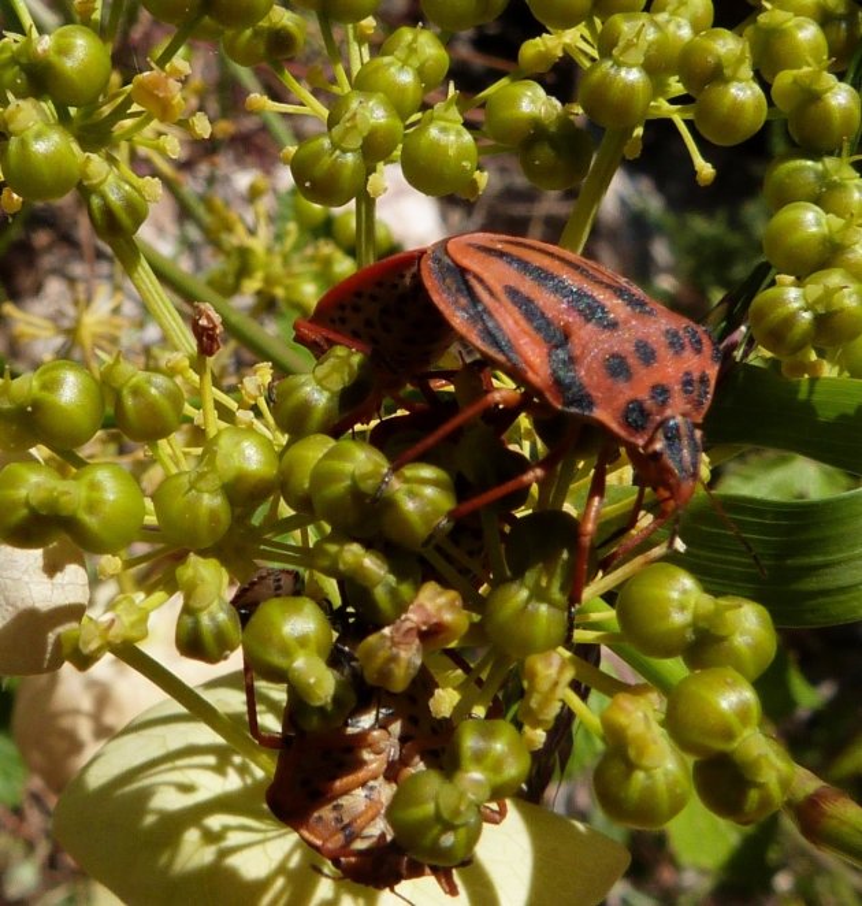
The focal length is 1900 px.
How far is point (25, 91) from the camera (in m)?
0.059
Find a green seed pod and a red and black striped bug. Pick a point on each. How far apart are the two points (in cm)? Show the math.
Green seed pod: pixel (746, 780), depth ≈ 5.2 cm
Red and black striped bug: pixel (538, 348), depth ≈ 5.6 cm
Gap in the image plane ≈ 1.3 cm
Depth gap = 5.6 − 5.2 = 0.4 cm
Total distance = √(gap in the image plane² + depth gap²) = √(1.3² + 0.4²) = 1.4 cm
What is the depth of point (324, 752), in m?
0.056
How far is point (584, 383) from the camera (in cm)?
5.5
